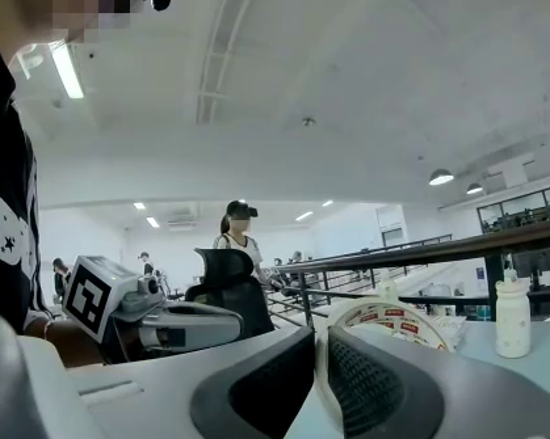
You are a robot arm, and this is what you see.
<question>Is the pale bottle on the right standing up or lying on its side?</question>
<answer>The pale bottle is standing upright.</answer>
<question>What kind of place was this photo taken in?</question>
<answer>It was taken indoors in a large, bright room with white walls, ceiling lights and a dark railing.</answer>
<question>the roll at <399, 324> further from lens than the point at <252, 324>
(yes/no)</question>
<answer>no</answer>
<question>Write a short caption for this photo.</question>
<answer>Gripper holding a roll of tape in a bright workspace</answer>
<question>Between the point at <150, 168> and the point at <414, 110>, what's the distance? Reply in plain English.</question>
<answer>My estimate is 4.70 meters.</answer>
